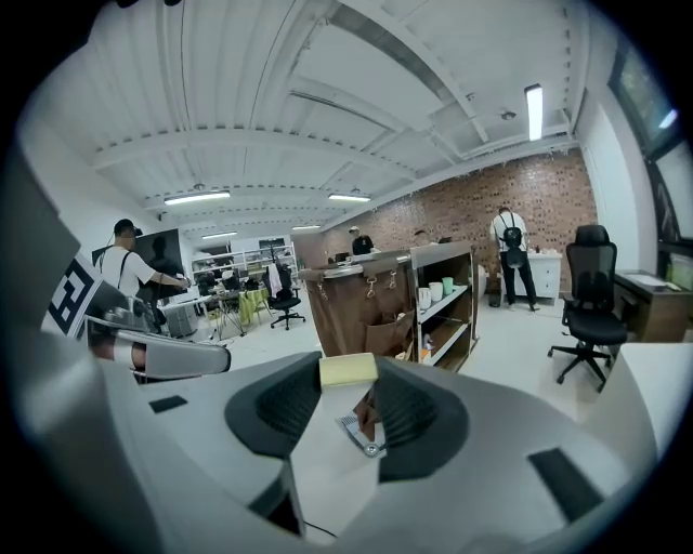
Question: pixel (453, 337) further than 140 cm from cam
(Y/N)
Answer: N

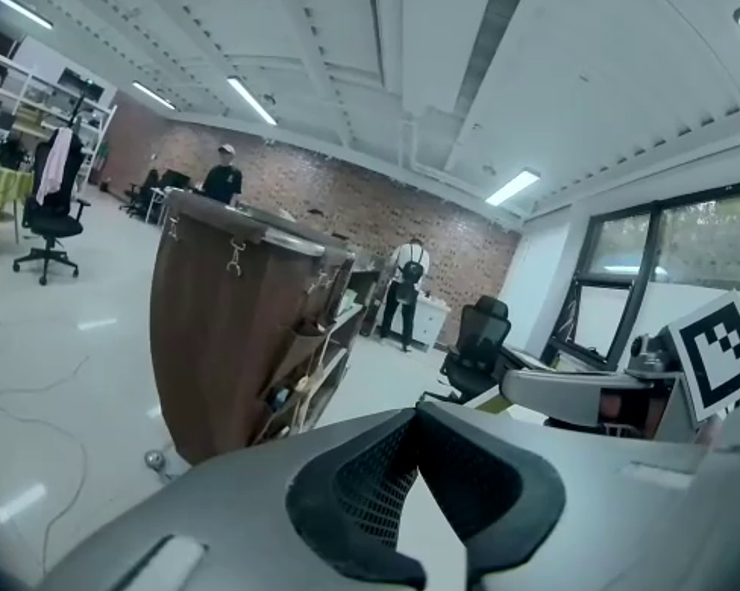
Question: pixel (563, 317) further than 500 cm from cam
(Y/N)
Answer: N

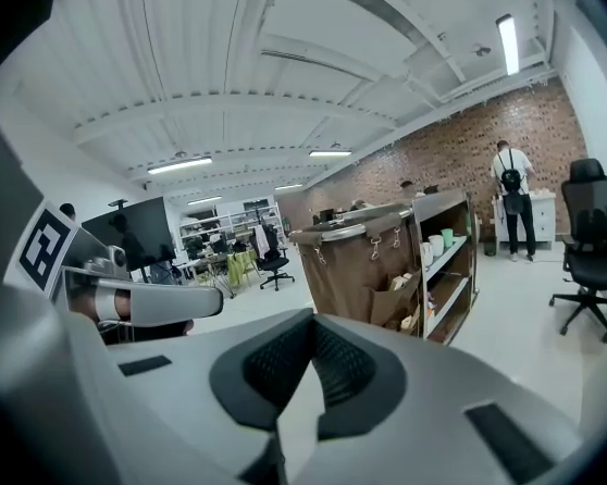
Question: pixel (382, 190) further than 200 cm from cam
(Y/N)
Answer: Y

